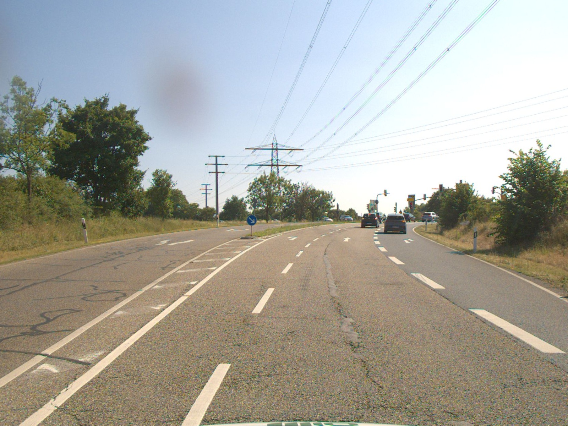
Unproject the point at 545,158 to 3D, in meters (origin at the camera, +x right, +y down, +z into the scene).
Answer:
(11.99, -2.40, 26.32)

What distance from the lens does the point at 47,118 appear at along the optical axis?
28081 mm

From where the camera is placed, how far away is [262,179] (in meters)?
79.9

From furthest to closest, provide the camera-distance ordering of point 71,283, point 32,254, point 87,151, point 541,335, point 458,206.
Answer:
point 458,206 > point 87,151 > point 32,254 > point 71,283 > point 541,335

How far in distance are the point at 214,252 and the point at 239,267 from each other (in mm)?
6106

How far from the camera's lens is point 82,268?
50.1ft

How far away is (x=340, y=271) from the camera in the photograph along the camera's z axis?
15455 mm

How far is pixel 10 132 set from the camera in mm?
27479

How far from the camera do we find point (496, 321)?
833 cm

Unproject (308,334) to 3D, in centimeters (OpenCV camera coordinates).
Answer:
(30, 146, 725)

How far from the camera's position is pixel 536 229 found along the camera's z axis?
26.1 metres

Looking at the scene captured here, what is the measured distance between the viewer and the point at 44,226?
91.3 ft

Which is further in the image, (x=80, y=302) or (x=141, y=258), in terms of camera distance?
(x=141, y=258)

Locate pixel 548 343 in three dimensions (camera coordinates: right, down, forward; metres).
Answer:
(3.20, 1.50, 6.94)

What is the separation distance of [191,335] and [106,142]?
120ft

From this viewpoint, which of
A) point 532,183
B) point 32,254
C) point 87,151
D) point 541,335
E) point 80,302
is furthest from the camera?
point 87,151

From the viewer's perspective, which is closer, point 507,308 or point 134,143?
point 507,308

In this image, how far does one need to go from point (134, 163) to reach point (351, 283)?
2892 centimetres

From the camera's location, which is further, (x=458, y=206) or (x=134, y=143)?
(x=458, y=206)

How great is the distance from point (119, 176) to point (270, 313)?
3216 centimetres

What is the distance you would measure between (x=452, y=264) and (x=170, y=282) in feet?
32.3

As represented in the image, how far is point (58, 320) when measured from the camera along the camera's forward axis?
318 inches

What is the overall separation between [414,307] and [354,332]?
2.48 meters
